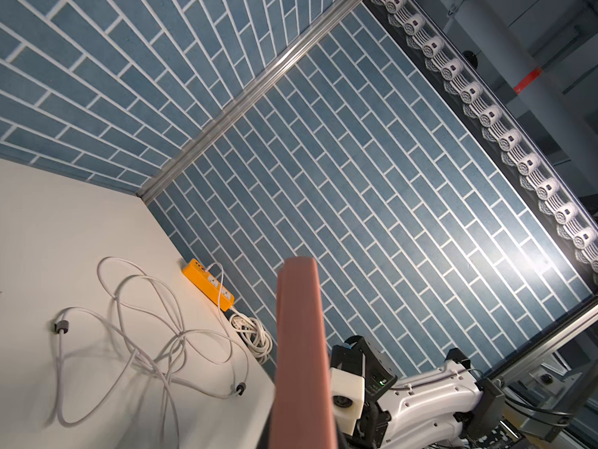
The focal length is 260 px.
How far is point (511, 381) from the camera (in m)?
0.701
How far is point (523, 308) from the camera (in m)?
0.715
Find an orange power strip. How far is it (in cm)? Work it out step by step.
Position in the image: (204, 280)
Endpoints: (188, 264), (231, 305)
Apparent size = √((231 - 188)² + (305 - 264)²) = 59 px
Actual size ≈ 15.6 cm
Distance from the camera = focal length × actual size / apparent size = 260 × 15.6 / 59 = 68.7 cm
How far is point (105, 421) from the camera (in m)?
0.306
